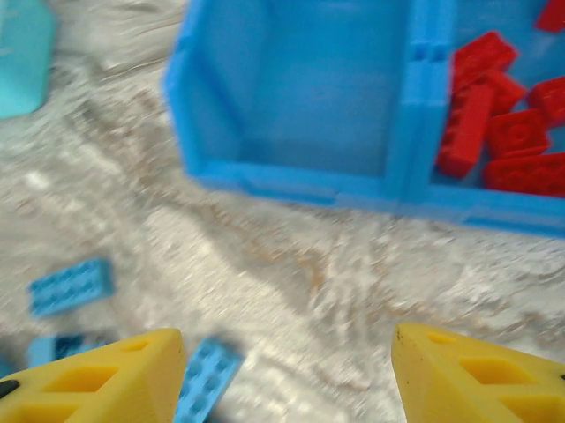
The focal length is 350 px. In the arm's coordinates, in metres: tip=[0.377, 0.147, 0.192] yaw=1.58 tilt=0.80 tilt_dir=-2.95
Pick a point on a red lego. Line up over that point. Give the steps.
Red lego: pixel (515, 134)
Going straight down, the gripper lands at: (330, 337)
Error right in the image ≈ 0.145 m
Error up in the image ≈ 0.138 m
Image right, in the arm's axes = (cos(yaw), sin(yaw)) = (cos(1.58), sin(1.58)) = (-0.009, 1.000)
Image up, in the arm's axes = (-sin(yaw), cos(yaw)) = (-1.000, -0.009)
Move = error right × image right + error up × image up = 0.145 × (-0.009, 1.000) + 0.138 × (-1.000, -0.009) = (-0.139, 0.144) m
Goal = tip + move = (0.377, 0.147) + (-0.139, 0.144) = (0.238, 0.291) m
Distance to move = √((-0.139)² + 0.144²) = 0.200 m
Already lined up (within 0.02 m)? 0.200 ≥ 0.02, so no
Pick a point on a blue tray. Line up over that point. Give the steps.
Blue tray: pixel (298, 99)
Going straight down, the gripper lands at: (330, 337)
Error right in the image ≈ -0.016 m
Error up in the image ≈ 0.205 m
Image right, in the arm's axes = (cos(yaw), sin(yaw)) = (cos(1.58), sin(1.58)) = (-0.009, 1.000)
Image up, in the arm's axes = (-sin(yaw), cos(yaw)) = (-1.000, -0.009)
Move = error right × image right + error up × image up = -0.016 × (-0.009, 1.000) + 0.205 × (-1.000, -0.009) = (-0.205, -0.018) m
Goal = tip + move = (0.377, 0.147) + (-0.205, -0.018) = (0.172, 0.129) m
Distance to move = √((-0.205)² + (-0.018)²) = 0.206 m
Already lined up (within 0.02 m)? 0.206 ≥ 0.02, so no
